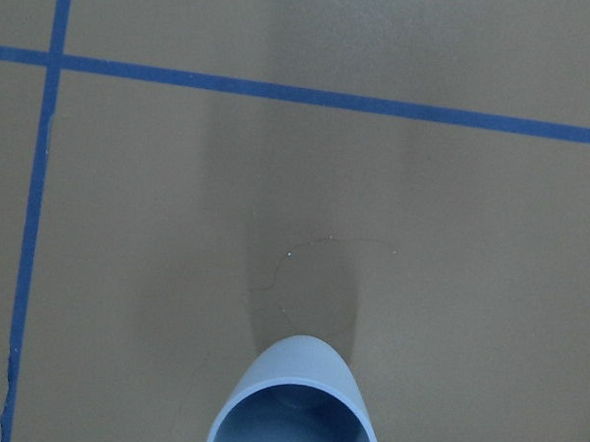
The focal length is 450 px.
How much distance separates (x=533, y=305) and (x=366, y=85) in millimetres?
186

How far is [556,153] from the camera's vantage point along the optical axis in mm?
293

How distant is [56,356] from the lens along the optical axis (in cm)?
31.9

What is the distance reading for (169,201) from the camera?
0.308 meters

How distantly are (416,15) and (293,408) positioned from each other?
0.909 feet

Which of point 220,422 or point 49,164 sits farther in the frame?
point 49,164

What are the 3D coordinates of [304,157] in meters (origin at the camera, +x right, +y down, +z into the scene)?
(0.006, -0.043, 0.302)

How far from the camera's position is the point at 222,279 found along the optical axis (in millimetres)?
310

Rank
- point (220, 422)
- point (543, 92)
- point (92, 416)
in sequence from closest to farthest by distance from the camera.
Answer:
point (220, 422)
point (543, 92)
point (92, 416)

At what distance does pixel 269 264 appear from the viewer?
30.8cm

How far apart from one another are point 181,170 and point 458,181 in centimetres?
18.7

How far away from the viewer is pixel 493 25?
291 mm

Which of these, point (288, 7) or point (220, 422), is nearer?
point (220, 422)

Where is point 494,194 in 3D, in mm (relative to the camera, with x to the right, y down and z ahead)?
(133, -18, 297)

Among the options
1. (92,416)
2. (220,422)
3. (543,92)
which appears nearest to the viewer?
(220,422)

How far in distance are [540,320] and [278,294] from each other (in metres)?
0.178

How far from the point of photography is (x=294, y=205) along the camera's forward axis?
0.999 ft

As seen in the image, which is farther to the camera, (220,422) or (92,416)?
(92,416)

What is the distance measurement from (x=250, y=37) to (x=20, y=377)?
28.9 centimetres

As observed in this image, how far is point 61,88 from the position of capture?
308mm

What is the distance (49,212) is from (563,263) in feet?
1.158

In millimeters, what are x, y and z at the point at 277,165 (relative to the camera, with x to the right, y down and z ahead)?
(-12, -38, 303)

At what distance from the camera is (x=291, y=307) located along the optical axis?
0.309 metres
